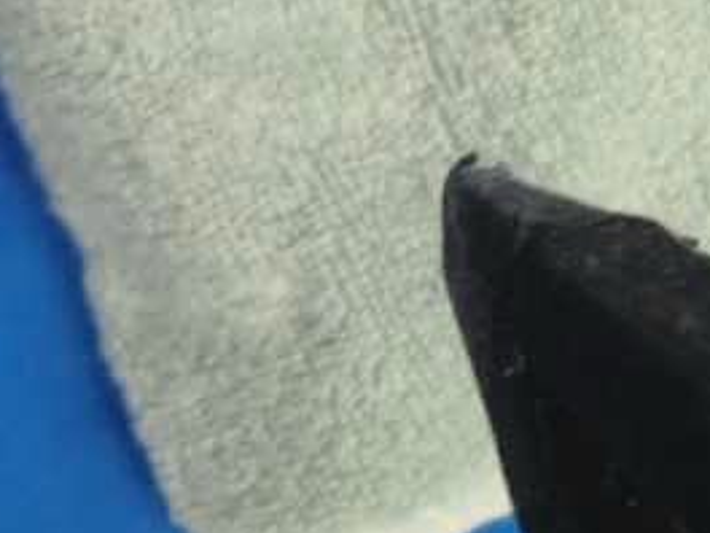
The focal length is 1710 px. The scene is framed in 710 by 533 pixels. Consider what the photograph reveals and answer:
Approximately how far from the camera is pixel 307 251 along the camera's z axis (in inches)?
10.06

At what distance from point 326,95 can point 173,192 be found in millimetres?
27

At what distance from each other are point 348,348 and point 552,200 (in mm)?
108

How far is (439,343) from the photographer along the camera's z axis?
25.7 centimetres

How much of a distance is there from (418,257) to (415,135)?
1.8 cm

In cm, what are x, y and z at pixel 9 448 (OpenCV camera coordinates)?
(-5.5, 2.9, 27.2)

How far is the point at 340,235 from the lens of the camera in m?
0.256

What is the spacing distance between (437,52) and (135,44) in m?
0.045

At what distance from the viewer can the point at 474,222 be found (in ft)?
0.509

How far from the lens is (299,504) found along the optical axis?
26.0 centimetres

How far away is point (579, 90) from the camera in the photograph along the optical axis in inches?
10.25

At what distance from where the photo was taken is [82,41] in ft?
0.829

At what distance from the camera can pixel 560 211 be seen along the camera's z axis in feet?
0.482

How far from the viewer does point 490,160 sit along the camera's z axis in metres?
0.260

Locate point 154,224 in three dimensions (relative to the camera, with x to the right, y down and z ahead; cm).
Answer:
(-3.0, -0.6, 25.6)

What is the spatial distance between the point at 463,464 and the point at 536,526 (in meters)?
0.116

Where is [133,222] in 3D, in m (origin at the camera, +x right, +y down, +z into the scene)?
(-0.033, -0.007, 0.257)
